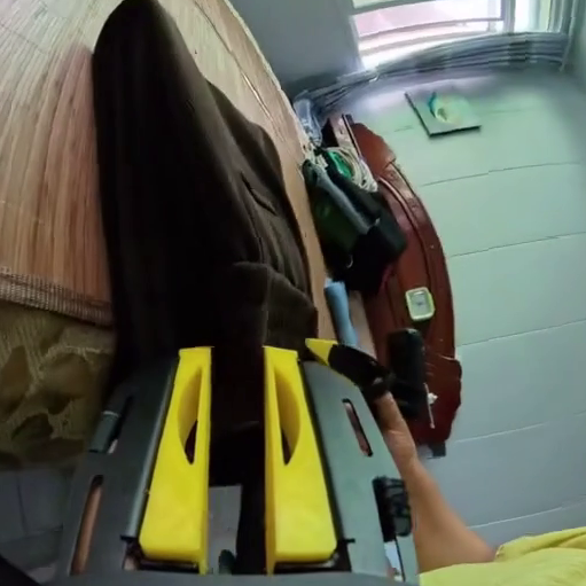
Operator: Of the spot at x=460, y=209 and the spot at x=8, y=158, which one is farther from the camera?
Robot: spot at x=460, y=209
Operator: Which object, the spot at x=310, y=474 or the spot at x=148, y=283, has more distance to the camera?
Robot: spot at x=148, y=283
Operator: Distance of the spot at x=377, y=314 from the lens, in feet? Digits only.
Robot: 5.8
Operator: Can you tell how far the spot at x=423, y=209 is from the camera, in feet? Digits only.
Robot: 6.7
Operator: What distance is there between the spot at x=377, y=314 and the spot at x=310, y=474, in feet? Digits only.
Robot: 5.8
